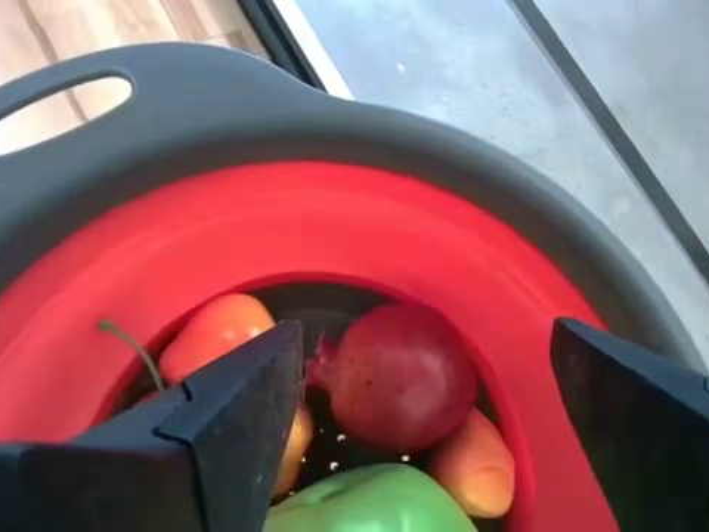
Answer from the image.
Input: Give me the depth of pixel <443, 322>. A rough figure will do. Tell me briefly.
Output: Close to 6 inches.
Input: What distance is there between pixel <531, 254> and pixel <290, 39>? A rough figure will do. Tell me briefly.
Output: Roughly 12 inches.
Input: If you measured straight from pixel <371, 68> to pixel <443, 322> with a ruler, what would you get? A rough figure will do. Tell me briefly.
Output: ~53 inches
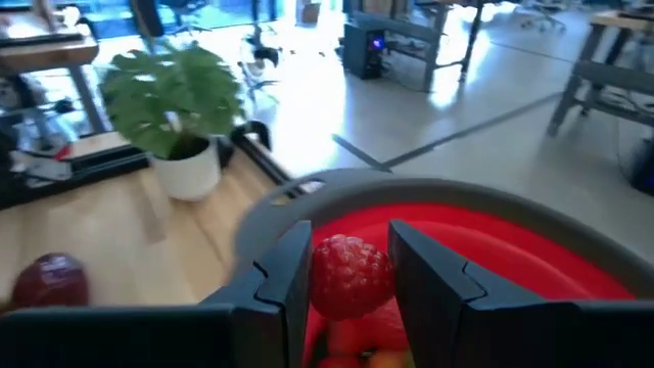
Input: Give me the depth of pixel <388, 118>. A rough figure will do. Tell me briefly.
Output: Close to 107 inches.
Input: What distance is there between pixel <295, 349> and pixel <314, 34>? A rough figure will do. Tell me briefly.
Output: Roughly 197 inches.
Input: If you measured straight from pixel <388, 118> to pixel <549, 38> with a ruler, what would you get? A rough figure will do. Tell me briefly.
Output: ~140 inches
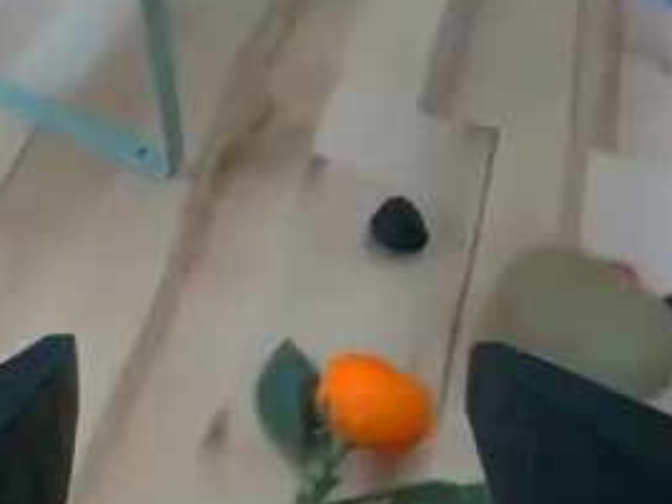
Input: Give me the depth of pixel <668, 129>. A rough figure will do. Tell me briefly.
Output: Close to 17 inches.
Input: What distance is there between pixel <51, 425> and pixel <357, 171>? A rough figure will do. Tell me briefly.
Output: Roughly 13 inches.
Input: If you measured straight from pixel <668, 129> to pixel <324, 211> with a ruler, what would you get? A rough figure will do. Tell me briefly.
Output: ~7 inches
